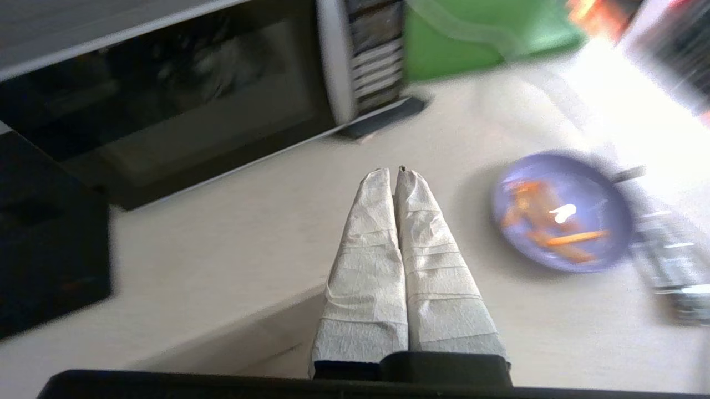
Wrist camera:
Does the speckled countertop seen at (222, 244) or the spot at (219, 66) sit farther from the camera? The speckled countertop seen at (222, 244).
